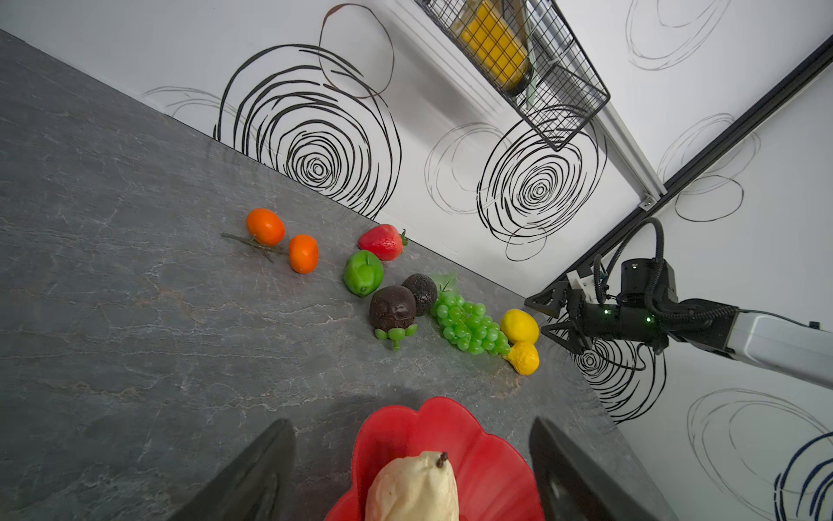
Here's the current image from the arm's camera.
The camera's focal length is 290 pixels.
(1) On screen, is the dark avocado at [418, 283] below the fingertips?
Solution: no
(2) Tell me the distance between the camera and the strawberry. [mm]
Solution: 473 mm
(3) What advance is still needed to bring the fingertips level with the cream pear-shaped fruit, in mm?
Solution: 42 mm
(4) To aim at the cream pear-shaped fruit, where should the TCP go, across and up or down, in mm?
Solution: right 0 mm; down 113 mm
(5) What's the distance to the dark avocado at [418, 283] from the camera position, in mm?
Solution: 421 mm
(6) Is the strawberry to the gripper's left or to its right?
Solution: left
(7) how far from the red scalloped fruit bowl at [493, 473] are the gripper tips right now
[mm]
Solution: 260 mm
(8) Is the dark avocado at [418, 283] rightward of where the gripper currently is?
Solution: yes
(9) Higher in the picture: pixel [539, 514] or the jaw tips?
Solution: the jaw tips
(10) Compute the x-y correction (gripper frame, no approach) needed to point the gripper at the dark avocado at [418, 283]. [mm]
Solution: right 10 mm; down 123 mm
